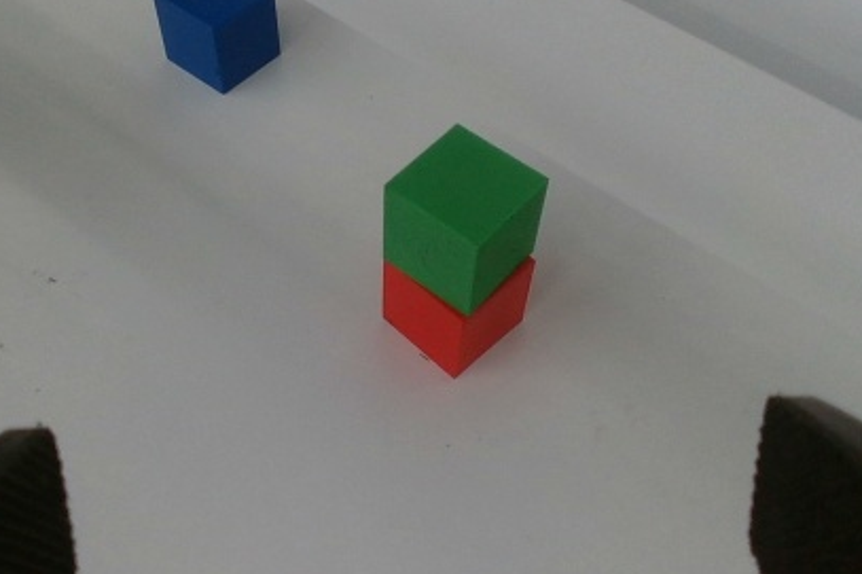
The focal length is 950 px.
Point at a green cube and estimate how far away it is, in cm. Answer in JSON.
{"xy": [464, 195], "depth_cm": 38.8}
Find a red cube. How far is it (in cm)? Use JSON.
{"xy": [454, 335], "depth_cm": 42.4}
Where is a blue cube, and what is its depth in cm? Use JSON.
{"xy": [214, 5], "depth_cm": 54.0}
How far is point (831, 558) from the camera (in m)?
0.100
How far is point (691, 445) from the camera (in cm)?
43.0
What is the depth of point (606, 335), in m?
0.466
